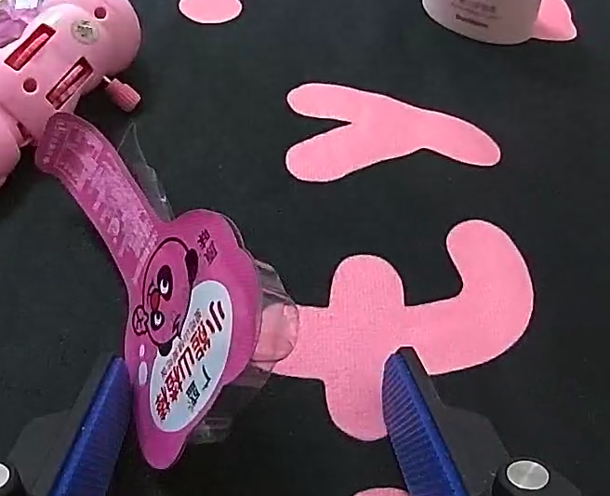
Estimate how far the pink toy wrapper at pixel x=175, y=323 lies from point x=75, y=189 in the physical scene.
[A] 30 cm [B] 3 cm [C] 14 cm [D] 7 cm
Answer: D
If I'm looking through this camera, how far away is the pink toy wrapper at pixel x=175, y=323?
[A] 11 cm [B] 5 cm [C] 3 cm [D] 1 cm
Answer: A
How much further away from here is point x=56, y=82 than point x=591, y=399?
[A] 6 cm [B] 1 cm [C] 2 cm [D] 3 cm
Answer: D
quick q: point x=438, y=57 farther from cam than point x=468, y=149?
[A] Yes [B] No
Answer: A
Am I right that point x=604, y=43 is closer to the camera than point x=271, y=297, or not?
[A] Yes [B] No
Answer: B
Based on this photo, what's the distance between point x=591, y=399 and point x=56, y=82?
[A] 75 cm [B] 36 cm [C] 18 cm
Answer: C
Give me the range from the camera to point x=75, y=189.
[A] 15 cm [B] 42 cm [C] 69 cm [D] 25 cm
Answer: A
